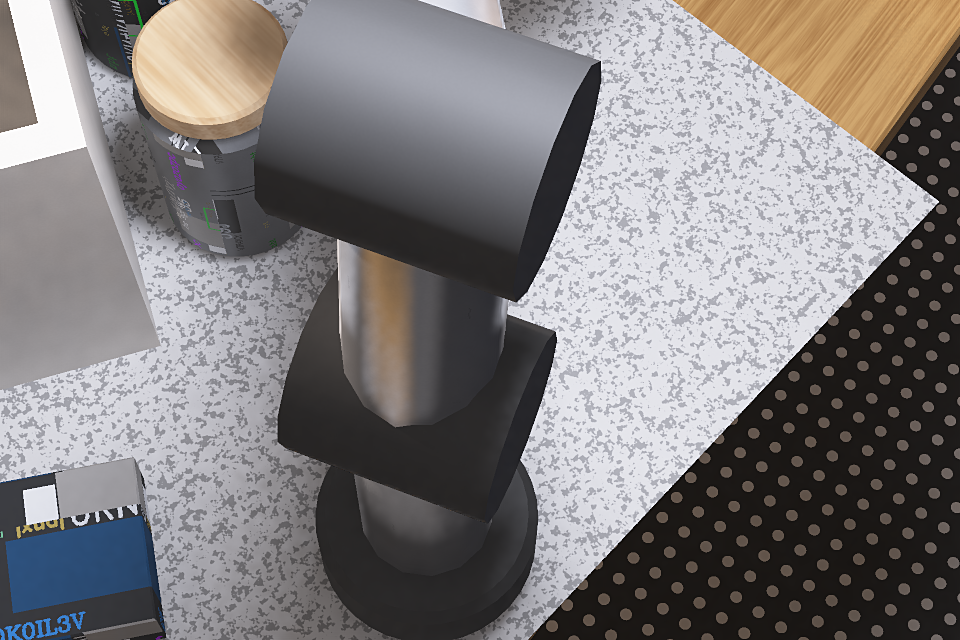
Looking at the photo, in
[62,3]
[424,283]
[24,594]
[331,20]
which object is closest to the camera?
[331,20]

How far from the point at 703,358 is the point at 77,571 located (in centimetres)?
27.3

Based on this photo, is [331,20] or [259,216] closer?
[331,20]

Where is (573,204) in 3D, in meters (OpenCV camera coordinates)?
(0.041, -0.051, 0.821)

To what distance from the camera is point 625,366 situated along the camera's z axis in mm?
789

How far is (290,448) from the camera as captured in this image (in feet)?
2.001

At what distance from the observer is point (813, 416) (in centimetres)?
171.3

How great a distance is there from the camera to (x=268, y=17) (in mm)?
725

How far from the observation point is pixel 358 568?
715mm

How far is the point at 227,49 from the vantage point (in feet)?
2.357

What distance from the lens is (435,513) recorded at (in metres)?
0.648

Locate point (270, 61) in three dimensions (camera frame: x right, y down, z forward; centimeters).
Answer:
(-8.1, -10.0, 71.6)

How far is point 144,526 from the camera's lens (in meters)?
0.734

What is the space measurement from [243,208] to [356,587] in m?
0.165

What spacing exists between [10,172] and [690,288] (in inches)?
12.01

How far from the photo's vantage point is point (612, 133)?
83.7 centimetres

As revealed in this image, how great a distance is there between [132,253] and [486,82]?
34.0 cm

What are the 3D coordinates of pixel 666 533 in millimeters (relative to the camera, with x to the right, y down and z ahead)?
(167, 191, 1665)

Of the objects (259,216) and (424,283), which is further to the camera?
(259,216)

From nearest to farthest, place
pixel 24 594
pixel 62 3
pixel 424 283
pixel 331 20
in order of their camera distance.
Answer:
pixel 331 20 → pixel 424 283 → pixel 24 594 → pixel 62 3

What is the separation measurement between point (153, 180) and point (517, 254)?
39.7cm

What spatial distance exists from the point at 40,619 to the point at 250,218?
0.602ft

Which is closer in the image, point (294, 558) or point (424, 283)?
point (424, 283)
